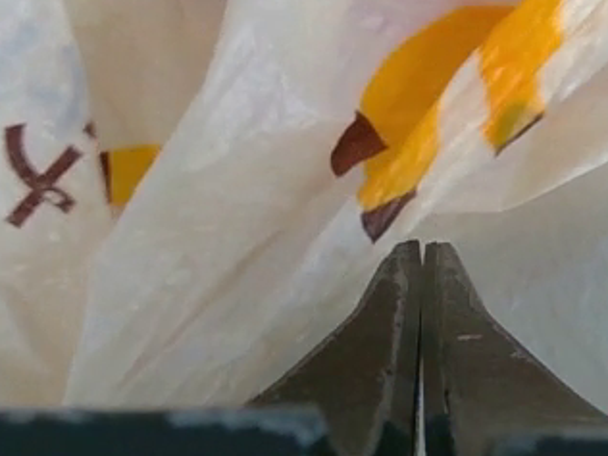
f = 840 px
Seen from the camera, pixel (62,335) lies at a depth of 0.178 m.
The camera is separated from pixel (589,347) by 0.206 m.
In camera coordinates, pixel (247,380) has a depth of 0.145 m.
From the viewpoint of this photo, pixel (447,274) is 0.127 m away.
